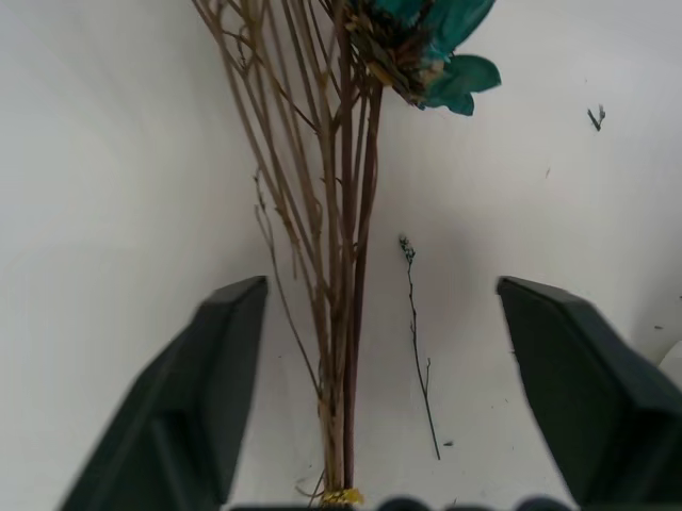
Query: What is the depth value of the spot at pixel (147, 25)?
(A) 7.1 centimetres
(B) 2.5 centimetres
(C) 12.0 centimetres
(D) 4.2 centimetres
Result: C
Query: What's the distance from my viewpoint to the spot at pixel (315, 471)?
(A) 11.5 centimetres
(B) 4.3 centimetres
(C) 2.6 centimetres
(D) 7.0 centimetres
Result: A
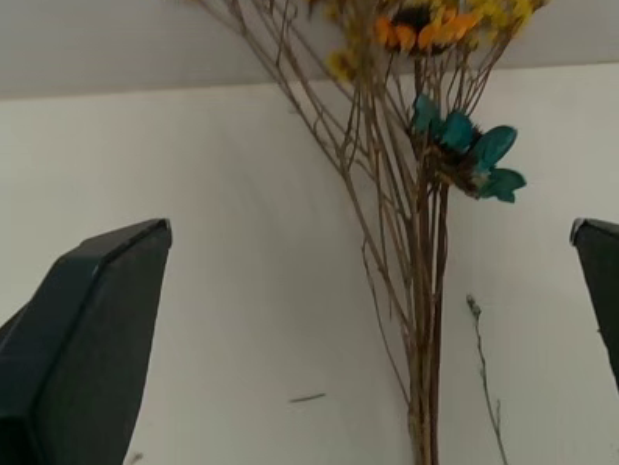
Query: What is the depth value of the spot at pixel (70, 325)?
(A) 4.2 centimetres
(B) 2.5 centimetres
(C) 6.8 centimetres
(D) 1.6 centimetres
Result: C
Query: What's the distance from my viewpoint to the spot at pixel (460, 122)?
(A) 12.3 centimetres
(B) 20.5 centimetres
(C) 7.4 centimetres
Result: B
